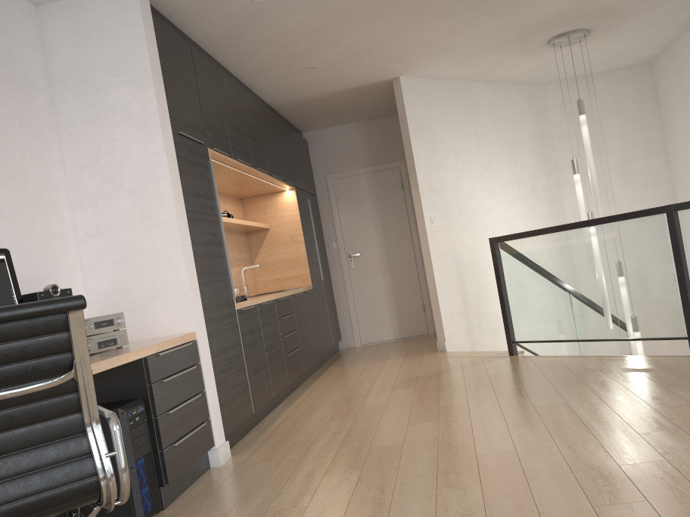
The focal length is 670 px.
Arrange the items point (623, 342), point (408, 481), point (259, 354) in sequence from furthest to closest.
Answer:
point (623, 342), point (259, 354), point (408, 481)

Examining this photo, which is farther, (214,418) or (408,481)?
(214,418)

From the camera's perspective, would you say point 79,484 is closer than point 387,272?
Yes

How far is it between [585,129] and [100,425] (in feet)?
17.2

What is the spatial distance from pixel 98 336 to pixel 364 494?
147cm

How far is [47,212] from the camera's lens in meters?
3.56

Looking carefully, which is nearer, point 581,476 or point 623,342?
point 581,476

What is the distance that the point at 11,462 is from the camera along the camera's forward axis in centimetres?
170

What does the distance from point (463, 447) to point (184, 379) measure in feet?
4.72

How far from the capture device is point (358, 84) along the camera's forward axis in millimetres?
6518

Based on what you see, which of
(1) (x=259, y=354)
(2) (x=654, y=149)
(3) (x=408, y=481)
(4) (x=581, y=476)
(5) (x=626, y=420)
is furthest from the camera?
(2) (x=654, y=149)

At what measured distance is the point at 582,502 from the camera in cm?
231

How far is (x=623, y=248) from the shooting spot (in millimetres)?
4669

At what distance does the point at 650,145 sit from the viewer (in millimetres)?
7673

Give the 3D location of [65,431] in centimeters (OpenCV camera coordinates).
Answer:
(-74, 46, 178)

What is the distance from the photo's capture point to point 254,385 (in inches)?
179

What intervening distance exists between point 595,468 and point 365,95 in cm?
511

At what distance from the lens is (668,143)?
24.7 feet

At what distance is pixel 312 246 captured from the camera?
743 centimetres

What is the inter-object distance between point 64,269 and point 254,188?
3056mm

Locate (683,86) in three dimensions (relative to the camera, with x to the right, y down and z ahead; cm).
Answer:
(347, -177, 684)

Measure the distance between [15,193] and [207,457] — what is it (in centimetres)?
168

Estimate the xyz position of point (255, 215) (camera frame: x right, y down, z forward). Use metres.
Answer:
(-0.94, -0.45, 7.10)
